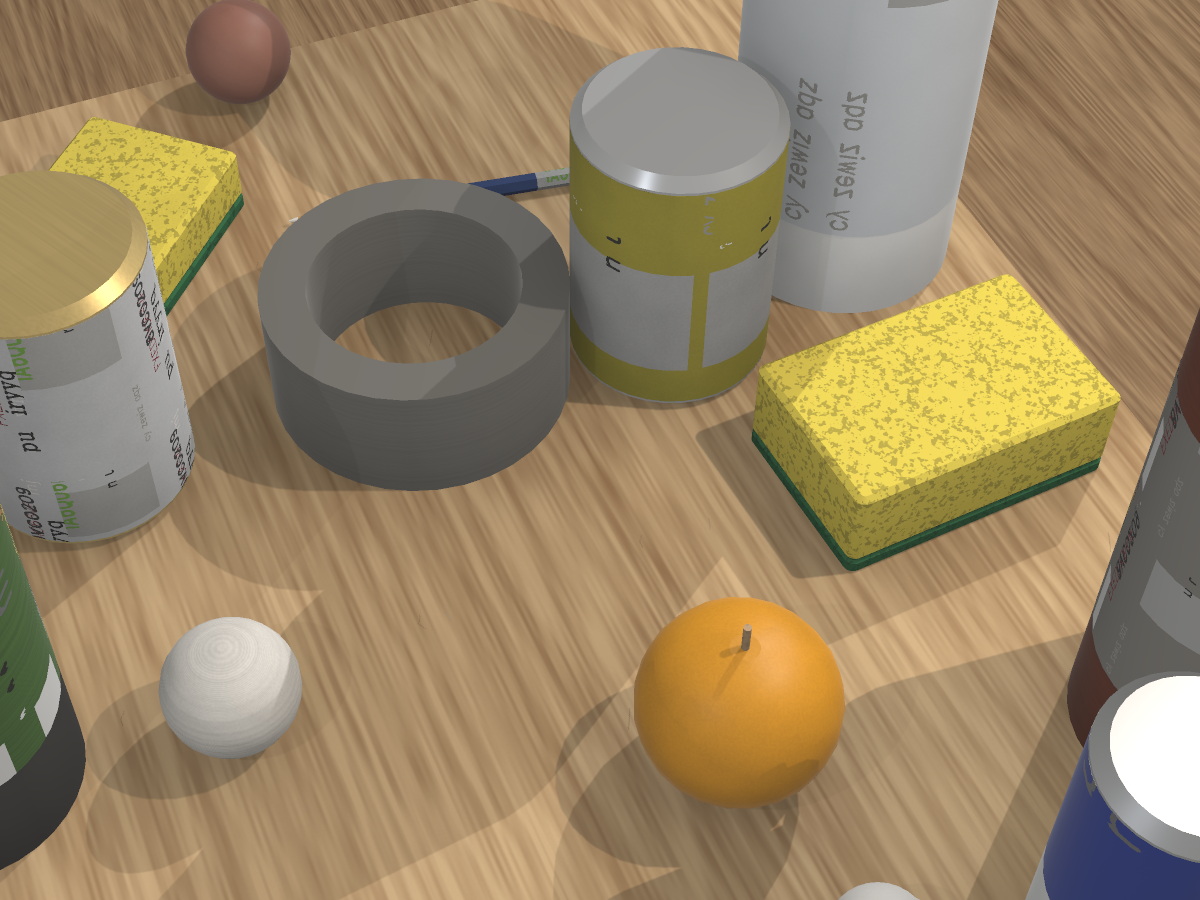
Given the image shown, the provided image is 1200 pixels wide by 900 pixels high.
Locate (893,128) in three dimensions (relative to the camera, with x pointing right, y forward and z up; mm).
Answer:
(101, 674, 111)

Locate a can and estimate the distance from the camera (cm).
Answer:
[674,221], 63.9 cm

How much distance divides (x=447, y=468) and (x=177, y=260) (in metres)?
0.142

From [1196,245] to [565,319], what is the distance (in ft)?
5.192

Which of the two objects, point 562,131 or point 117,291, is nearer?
point 117,291

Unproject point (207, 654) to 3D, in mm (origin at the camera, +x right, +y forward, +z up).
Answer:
(-118, 588, -62)

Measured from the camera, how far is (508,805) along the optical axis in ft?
1.985

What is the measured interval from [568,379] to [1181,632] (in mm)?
252

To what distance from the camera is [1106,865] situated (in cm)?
47.3

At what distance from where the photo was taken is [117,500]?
653 mm

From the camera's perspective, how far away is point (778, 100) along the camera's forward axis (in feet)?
2.150

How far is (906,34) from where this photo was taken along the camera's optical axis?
25.33 inches

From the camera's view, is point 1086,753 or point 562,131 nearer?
point 1086,753

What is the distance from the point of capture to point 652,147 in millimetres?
638

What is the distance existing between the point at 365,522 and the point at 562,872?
0.151m

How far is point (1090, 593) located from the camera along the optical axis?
66.0 centimetres

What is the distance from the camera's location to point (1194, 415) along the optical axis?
0.505 metres

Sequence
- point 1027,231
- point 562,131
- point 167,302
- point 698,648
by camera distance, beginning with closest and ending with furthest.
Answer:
1. point 698,648
2. point 167,302
3. point 562,131
4. point 1027,231
